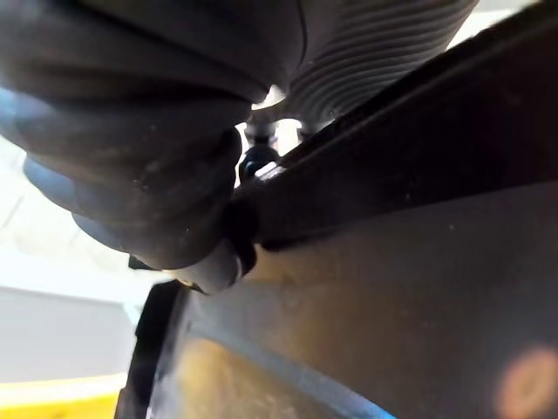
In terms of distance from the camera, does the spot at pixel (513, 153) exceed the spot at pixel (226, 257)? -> no
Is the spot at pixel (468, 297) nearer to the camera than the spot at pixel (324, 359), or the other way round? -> spot at pixel (468, 297)
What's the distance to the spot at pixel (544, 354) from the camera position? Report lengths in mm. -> 51
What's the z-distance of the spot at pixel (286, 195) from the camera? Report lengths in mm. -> 81
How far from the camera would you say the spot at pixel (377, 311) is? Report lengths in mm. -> 78
